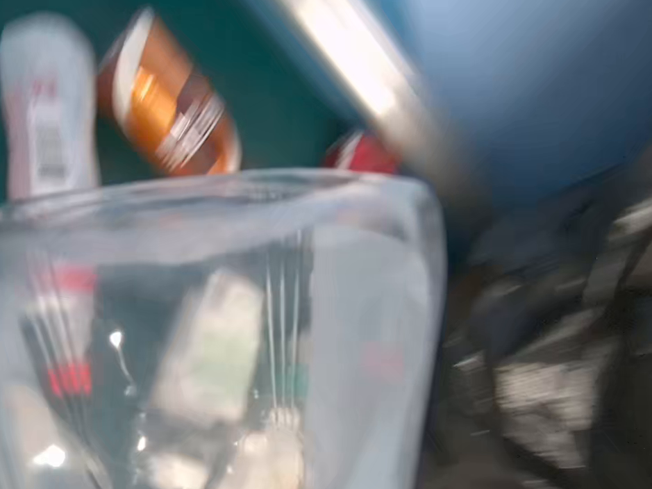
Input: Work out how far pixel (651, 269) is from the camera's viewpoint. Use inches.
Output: Maybe 10.7 in.
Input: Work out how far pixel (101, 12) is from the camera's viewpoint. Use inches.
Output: Maybe 13.6 in.
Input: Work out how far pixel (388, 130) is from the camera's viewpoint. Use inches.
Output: Maybe 17.8 in.
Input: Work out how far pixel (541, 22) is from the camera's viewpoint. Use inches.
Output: Maybe 16.4 in.
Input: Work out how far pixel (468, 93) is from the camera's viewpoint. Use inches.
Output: Maybe 18.5 in.
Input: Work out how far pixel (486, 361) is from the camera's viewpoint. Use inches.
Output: Maybe 12.1 in.
